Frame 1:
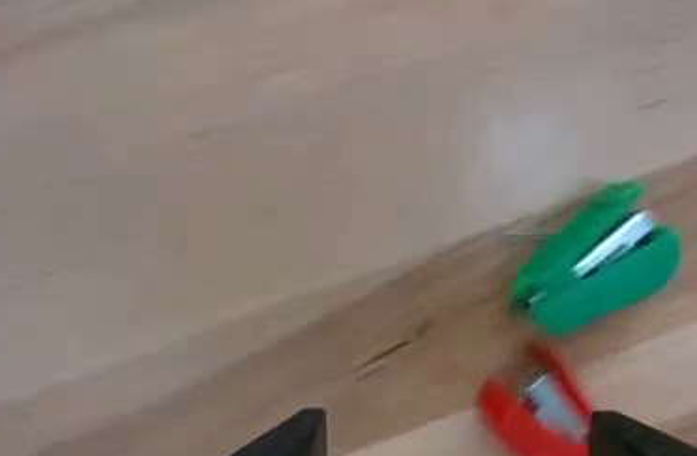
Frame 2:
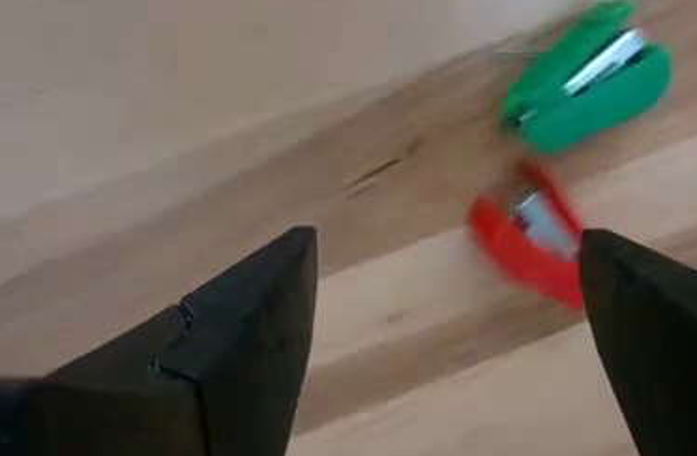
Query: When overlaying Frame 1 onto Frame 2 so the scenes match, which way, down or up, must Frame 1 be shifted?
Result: up
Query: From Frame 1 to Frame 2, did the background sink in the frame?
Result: no
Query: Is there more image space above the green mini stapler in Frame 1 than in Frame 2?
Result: yes
